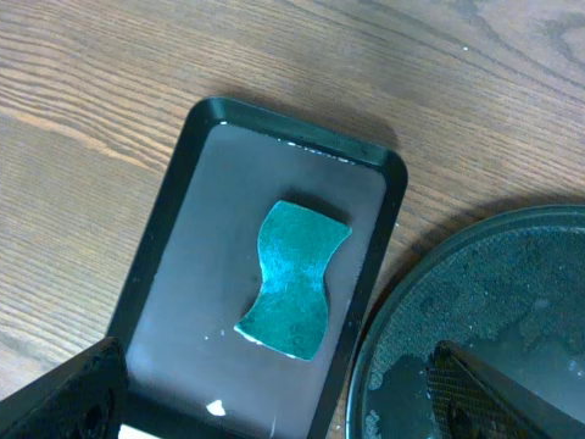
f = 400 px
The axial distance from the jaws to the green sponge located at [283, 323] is 6.9 inches.
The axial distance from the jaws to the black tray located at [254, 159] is 10.9 inches.
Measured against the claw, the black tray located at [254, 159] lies left.
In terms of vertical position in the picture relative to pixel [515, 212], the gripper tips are further down.
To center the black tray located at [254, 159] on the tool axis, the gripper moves 0.8 inches left and 1.4 inches down.
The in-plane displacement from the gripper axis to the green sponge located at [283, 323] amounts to 0.2 inches right and 5.5 inches down.
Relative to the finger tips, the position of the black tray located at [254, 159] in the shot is higher.
